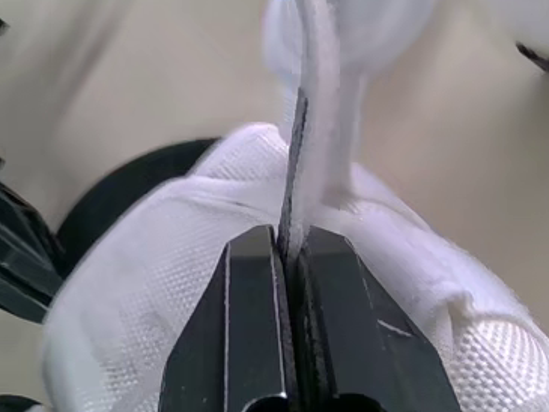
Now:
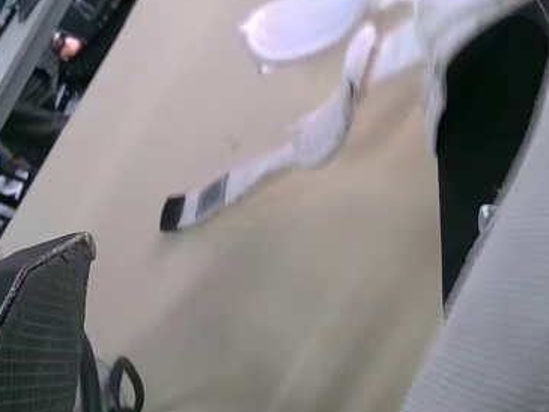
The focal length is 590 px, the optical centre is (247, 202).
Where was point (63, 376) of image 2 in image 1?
on the gripper
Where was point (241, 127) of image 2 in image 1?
out of view
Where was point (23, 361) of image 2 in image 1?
on the gripper
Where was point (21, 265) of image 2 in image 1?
on the gripper
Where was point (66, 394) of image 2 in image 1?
on the gripper
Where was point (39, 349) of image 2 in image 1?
on the gripper
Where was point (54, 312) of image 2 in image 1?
on the gripper
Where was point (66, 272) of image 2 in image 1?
on the gripper
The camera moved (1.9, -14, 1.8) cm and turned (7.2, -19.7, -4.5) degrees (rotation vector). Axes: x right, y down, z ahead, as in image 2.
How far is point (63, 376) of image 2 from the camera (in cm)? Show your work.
Match in image 1: it moves with the camera, so can't triangulate
Depth ≈ 8.6 cm
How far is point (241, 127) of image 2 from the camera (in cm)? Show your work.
Match in image 1: out of view, so can't triangulate
Depth ≈ 32.9 cm
